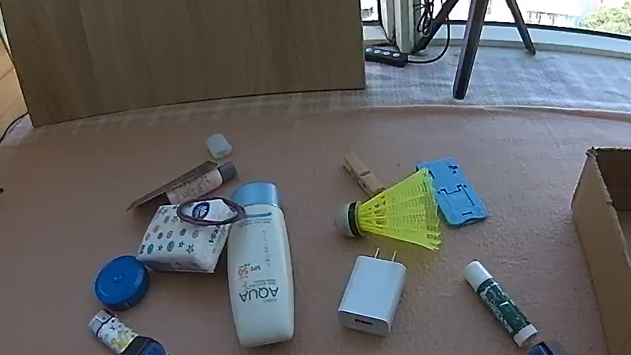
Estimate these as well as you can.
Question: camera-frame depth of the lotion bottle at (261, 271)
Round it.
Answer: 11 inches.

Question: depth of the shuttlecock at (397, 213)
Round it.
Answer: 12 inches.

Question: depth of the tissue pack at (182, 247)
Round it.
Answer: 12 inches.

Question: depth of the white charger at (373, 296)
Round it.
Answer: 11 inches.

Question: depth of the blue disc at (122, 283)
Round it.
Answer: 12 inches.

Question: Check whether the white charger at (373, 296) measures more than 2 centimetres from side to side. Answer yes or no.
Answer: Yes.

